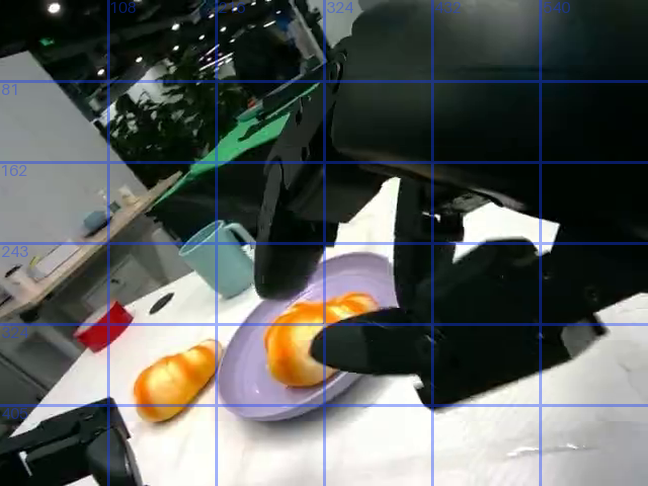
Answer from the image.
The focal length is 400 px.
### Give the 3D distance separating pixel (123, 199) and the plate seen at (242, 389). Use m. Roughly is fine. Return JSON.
{"value_m": 2.19}

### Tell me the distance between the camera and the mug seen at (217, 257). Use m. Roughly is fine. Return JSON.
{"value_m": 0.55}

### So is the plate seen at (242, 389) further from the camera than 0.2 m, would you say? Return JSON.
{"value": true}

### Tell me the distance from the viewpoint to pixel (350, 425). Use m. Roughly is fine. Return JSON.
{"value_m": 0.27}

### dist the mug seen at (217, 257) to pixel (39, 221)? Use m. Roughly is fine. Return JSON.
{"value_m": 1.87}

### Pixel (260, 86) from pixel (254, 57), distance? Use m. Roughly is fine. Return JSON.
{"value_m": 0.24}

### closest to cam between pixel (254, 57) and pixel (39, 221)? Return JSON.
{"value": "pixel (39, 221)"}

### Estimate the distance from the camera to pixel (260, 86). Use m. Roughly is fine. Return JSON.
{"value_m": 3.49}

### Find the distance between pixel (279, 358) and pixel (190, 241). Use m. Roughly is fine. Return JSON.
{"value_m": 0.32}

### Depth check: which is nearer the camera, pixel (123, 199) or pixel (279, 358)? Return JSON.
{"value": "pixel (279, 358)"}

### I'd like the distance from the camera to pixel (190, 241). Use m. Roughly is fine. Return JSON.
{"value_m": 0.58}

